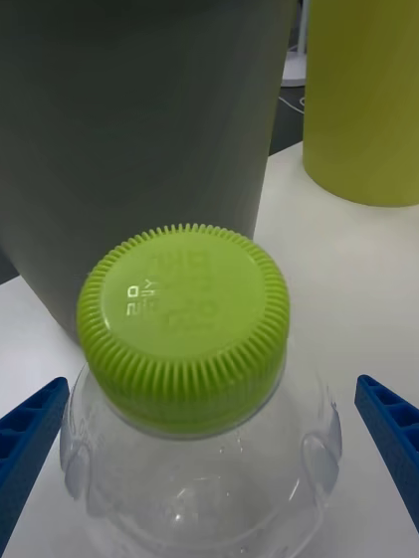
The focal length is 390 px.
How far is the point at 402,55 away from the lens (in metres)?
0.279

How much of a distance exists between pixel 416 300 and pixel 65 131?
0.285 metres

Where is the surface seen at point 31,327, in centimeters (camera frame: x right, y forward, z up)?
(-13.8, 30.4, -3.8)

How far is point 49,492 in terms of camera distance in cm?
22.5

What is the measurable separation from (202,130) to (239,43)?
3.3 cm

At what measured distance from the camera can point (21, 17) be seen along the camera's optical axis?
10.3cm

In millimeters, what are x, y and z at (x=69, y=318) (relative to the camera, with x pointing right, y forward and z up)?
(-89, 249, -25)

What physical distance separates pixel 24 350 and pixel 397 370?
0.269 metres

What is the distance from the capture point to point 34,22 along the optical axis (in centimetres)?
10.4

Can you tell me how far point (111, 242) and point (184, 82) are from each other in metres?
0.079

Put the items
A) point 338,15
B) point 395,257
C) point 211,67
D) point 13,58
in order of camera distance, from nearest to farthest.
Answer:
point 13,58, point 211,67, point 338,15, point 395,257

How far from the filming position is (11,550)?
0.208 meters

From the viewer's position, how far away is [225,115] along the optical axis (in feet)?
0.507

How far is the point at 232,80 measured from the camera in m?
0.144

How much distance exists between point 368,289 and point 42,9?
0.289 meters

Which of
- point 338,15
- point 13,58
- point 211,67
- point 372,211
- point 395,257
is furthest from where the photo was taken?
point 372,211

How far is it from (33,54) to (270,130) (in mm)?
120

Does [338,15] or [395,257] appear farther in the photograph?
[395,257]

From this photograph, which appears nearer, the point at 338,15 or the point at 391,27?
the point at 391,27

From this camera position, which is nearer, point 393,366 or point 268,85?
point 268,85

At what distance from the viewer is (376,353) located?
0.914ft

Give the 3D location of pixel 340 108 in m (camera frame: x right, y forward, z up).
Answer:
(0.115, 0.339, 0.149)

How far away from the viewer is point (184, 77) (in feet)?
0.430
